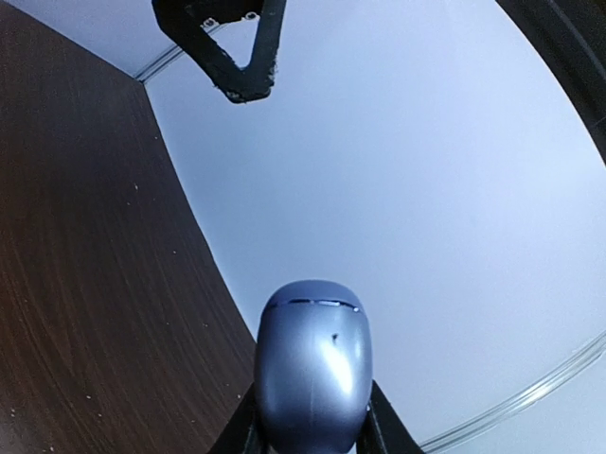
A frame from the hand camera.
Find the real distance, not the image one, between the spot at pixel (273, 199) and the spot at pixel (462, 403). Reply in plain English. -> The spot at pixel (273, 199) and the spot at pixel (462, 403) are 64.2 centimeters apart.
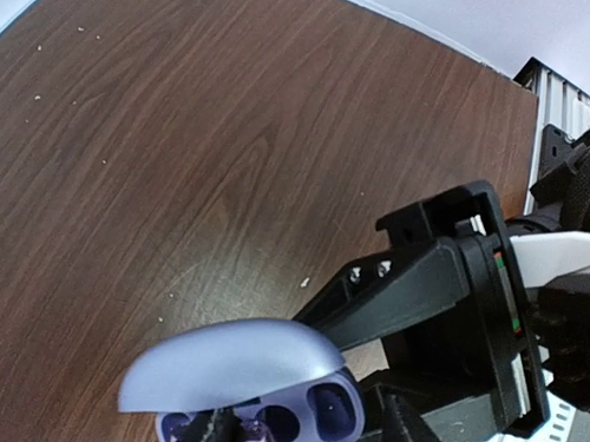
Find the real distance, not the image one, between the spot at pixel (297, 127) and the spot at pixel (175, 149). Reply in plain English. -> The spot at pixel (297, 127) and the spot at pixel (175, 149) are 12.3 centimeters apart.
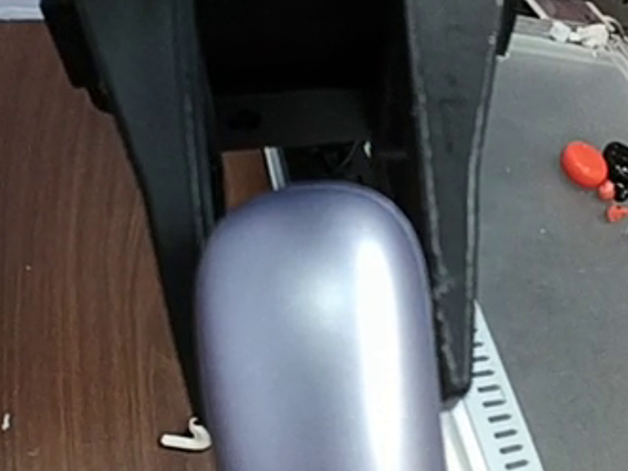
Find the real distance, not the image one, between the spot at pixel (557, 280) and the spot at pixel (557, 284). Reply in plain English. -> The spot at pixel (557, 280) and the spot at pixel (557, 284) are 0.4 centimeters apart.
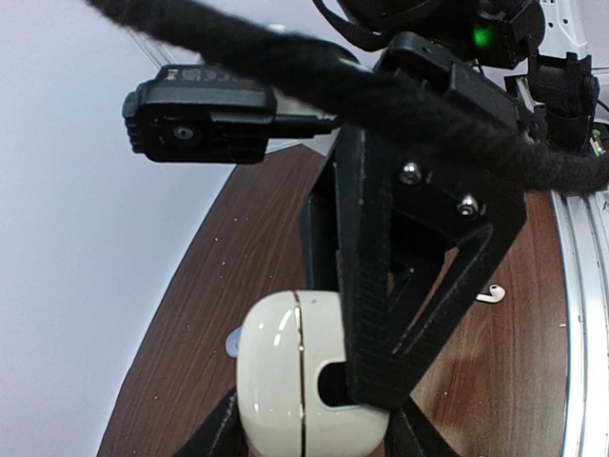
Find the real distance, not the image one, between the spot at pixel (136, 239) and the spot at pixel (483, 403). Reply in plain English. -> The spot at pixel (136, 239) and the spot at pixel (483, 403) are 68.4 centimeters apart.
